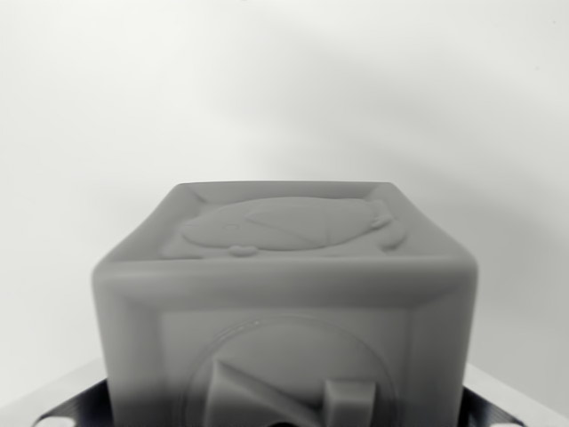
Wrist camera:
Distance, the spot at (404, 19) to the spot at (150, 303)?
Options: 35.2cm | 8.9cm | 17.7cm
17.7cm
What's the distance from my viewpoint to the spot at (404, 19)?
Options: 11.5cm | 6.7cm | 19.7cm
19.7cm
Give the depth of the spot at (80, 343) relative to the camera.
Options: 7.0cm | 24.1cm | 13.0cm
24.1cm
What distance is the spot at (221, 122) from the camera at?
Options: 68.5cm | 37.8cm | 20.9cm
20.9cm
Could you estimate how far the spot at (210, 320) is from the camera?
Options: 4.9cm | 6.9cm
6.9cm
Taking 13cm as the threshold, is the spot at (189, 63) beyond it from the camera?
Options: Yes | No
Yes
